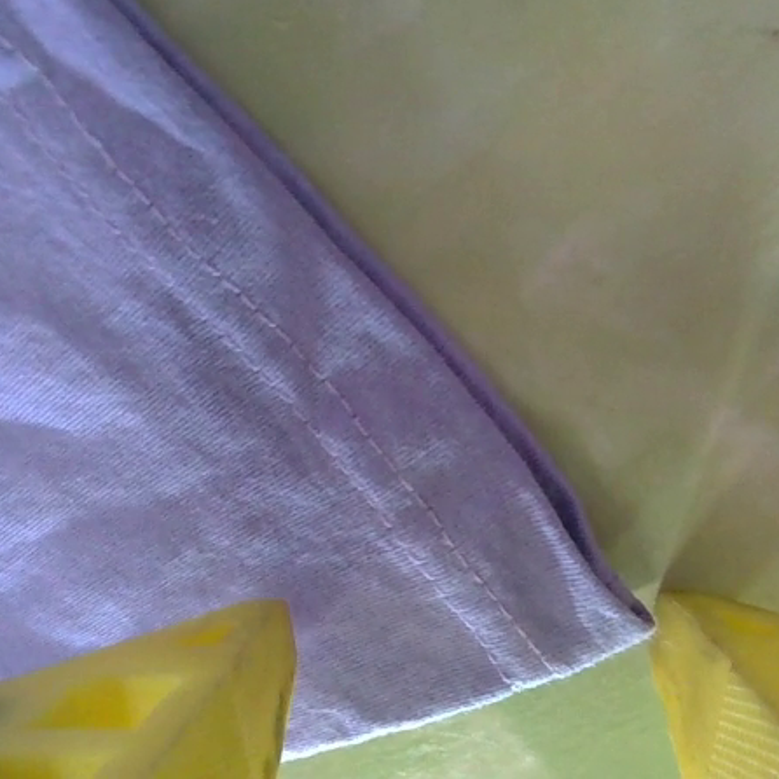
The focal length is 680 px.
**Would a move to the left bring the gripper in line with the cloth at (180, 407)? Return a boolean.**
true

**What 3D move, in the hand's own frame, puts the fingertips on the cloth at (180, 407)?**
4.0 cm left / 2.7 cm up / 1.3 cm forward

